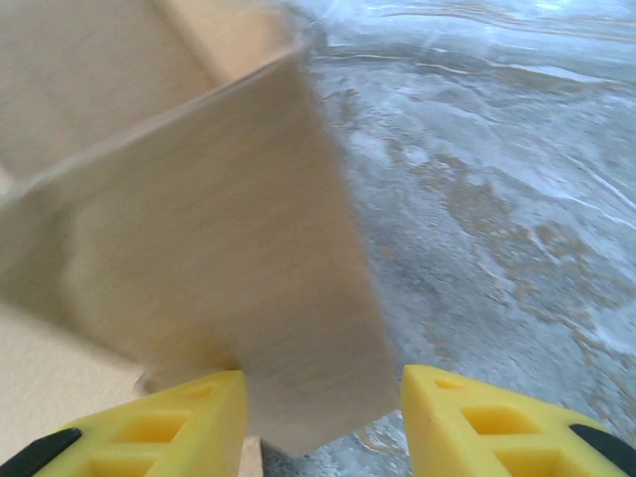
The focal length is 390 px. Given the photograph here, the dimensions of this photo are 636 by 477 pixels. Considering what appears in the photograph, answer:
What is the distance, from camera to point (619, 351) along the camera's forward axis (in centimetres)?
16.0

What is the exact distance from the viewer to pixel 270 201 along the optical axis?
6.8 cm

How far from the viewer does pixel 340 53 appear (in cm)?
30.1

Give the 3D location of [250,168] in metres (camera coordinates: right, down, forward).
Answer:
(-0.011, -0.011, 0.063)

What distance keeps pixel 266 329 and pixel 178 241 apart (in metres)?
0.032

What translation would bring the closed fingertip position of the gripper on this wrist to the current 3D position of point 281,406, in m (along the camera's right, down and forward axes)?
(-0.012, 0.014, 0.021)

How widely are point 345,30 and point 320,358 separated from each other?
0.289m

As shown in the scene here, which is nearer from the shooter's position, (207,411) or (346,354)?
(207,411)

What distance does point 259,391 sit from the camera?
0.105 m

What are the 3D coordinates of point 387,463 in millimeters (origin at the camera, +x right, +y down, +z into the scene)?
(30, 100, 171)

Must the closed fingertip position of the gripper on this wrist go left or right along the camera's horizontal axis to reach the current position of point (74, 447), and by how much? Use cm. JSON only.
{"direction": "left", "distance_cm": 4.0}

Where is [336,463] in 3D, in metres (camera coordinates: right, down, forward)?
(0.008, 0.104, 0.178)

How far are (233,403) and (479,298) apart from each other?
0.468 feet

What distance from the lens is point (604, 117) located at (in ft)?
0.673

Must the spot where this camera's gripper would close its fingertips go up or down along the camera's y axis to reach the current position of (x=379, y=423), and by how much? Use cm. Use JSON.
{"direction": "down", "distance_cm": 5.1}

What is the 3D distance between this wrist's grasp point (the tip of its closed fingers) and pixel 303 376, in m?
0.015

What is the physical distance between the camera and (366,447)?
0.579ft

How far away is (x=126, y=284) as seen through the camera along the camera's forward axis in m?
0.071

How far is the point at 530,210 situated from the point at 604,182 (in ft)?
0.121

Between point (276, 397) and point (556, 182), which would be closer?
point (276, 397)

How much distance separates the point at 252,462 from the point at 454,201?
16.9cm

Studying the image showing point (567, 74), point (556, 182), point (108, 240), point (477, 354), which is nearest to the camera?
point (108, 240)

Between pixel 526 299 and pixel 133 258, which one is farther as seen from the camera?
pixel 526 299

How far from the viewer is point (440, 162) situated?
0.228 m

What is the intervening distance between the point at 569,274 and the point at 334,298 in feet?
0.472

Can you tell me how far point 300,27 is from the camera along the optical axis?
0.334 m

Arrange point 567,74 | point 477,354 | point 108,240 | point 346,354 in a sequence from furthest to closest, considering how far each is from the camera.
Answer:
point 567,74
point 477,354
point 346,354
point 108,240
